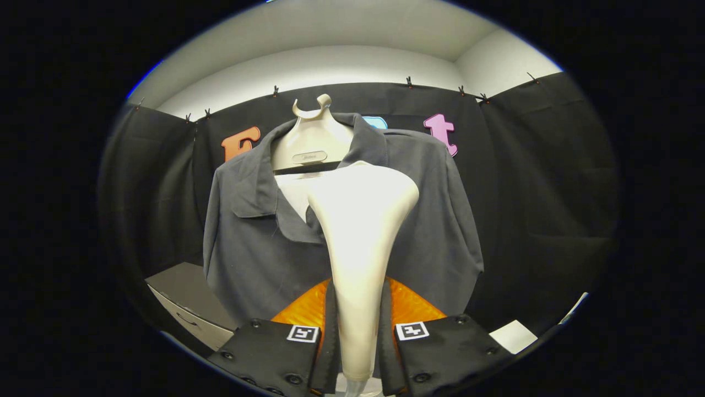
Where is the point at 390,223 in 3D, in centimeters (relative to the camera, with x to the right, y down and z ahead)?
(2.5, 1.9, 13.3)

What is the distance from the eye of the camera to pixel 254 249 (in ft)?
0.718

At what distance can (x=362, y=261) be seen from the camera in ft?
0.386

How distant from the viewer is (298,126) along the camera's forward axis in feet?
0.826

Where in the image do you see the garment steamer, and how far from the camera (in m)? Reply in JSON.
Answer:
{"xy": [361, 231], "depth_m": 0.126}

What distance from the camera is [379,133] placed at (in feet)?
0.775

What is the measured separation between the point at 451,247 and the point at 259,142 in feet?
3.349

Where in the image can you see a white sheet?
(513, 335)

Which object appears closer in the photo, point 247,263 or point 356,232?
point 356,232

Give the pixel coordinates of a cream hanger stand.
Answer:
(311,146)

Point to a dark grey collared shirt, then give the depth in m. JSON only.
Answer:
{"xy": [424, 231], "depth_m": 0.222}

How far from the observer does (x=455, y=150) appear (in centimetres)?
88.3

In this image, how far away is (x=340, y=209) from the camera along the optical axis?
0.134m

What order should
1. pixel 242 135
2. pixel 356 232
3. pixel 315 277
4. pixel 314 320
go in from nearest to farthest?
pixel 314 320
pixel 356 232
pixel 315 277
pixel 242 135

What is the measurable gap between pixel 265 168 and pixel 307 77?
1182 millimetres

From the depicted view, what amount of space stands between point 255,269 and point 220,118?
46.91 inches

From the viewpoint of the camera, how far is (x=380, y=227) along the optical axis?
0.423 ft

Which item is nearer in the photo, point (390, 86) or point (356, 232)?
point (356, 232)

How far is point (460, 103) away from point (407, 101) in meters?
0.425

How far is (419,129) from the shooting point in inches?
33.92

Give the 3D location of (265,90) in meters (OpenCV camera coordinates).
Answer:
(-0.635, -0.878, 0.856)
